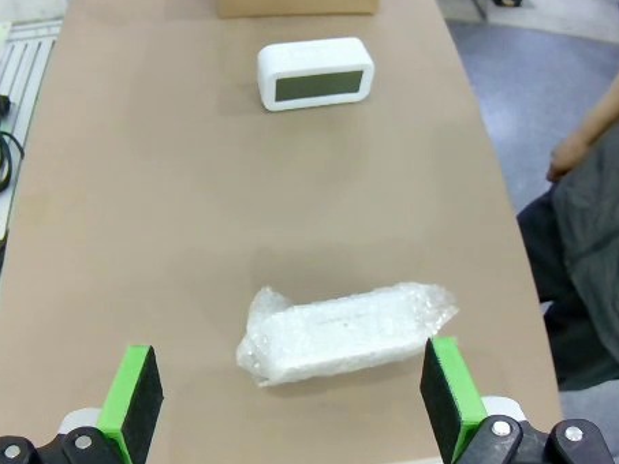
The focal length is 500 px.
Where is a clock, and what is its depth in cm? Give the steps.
Pixel: (317, 73)
Endpoints: (259, 79), (373, 66)
Size in pixels = √((373 - 259)² + (79 - 66)²) = 115 px
Real size ≈ 13.8 cm
Distance = focal length × real size / size in pixels = 500 × 13.8 / 115 = 60.0 cm
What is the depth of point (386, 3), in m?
0.73
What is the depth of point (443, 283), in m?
0.52
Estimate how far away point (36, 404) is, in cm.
42.6
